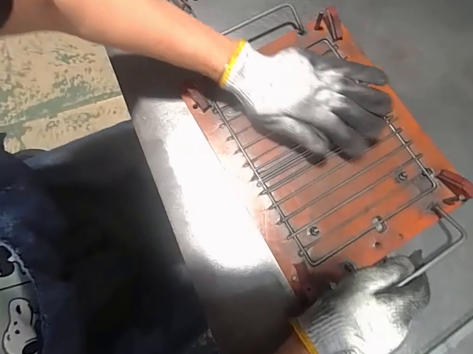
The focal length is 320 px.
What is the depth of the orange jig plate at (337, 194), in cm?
40.1
